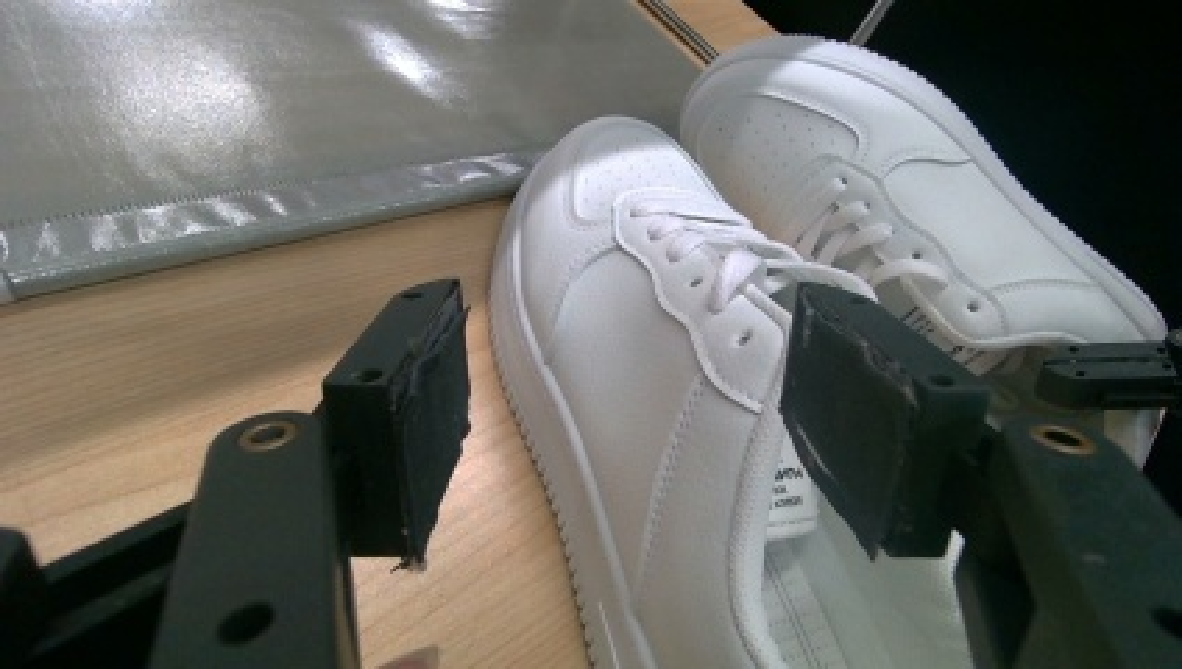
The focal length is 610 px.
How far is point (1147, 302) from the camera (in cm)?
28.7
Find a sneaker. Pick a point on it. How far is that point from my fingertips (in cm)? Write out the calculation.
Where the fingertips would meet: pixel (617, 308), depth ≈ 10.8 cm
Sneaker: pixel (832, 143), depth ≈ 28.6 cm
Ahead = object depth - fingertip depth = 28.6 - 10.8 = 17.8 cm
Right of the fingertips ≈ 11.0 cm
Down from the fingertips ≈ -8.6 cm
Distance = sqrt(ahead^2 + right^2 + down^2) = sqrt(17.8^2 + 11.0^2 + (-8.6)^2) = 22.6 cm
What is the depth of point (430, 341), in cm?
9.0
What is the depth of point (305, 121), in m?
0.275
